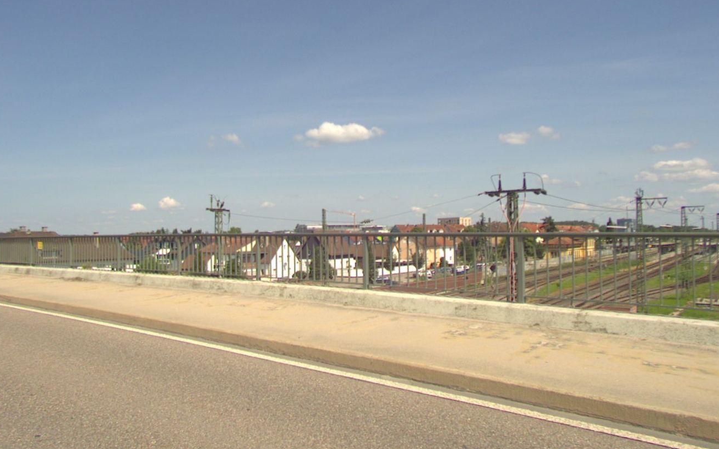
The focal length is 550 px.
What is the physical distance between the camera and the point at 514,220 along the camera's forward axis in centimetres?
2572

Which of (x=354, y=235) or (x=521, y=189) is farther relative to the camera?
(x=521, y=189)

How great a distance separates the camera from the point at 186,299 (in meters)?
9.91

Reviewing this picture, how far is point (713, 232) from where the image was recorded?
20.1 feet

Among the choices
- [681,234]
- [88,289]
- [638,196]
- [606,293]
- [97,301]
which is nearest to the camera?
[681,234]

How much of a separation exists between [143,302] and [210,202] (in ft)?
91.6

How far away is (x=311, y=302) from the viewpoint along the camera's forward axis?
9163 mm

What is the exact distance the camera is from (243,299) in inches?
382

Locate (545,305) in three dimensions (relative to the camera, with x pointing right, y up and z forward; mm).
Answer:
(2325, -993, 7166)

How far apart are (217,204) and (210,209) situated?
1.16 meters

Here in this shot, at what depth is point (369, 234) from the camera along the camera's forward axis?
28.6 ft

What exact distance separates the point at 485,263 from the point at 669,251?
7.03ft

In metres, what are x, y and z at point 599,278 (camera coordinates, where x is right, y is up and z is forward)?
(2.95, -0.65, 7.09)

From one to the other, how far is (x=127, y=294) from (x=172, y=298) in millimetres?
1478

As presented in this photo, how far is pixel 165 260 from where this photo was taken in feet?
39.2

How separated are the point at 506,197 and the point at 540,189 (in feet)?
4.89

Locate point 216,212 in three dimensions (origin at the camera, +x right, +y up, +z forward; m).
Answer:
(-9.64, 0.77, 36.19)

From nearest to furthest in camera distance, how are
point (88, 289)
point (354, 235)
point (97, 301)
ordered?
point (354, 235) → point (97, 301) → point (88, 289)

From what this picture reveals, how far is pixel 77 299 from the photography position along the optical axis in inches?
394

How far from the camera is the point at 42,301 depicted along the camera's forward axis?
32.3 ft

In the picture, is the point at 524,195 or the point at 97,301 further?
the point at 524,195

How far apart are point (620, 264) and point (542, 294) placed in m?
0.98
